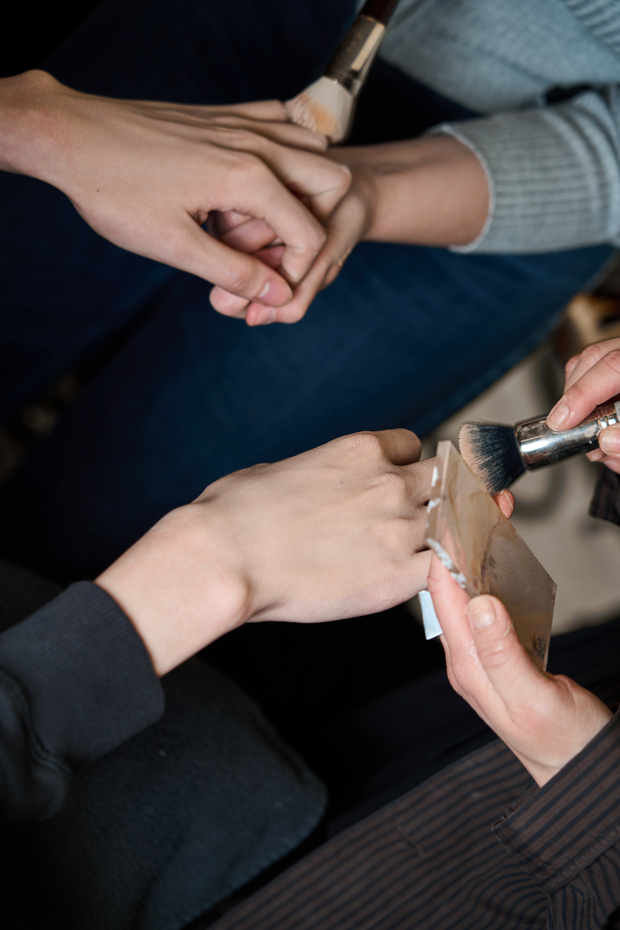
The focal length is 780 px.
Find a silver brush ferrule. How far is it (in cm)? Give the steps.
Pixel: (356, 54)
Opposite edges: (342, 86), (373, 17)
Size in the image = √((373 − 342)² + (86 − 17)²) = 76 px
True size ≈ 3.5 cm
Depth = focal length × true size / size in the image = 780 × 3.5 / 76 = 35.9 cm
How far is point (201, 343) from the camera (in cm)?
48.8
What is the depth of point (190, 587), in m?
0.264
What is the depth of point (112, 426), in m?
0.479
